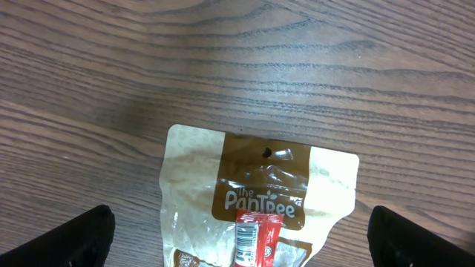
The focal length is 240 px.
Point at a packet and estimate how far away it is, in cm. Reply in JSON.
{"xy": [230, 173], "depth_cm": 18.2}
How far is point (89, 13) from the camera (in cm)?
16.8
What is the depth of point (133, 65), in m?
0.18
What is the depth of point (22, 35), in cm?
16.8
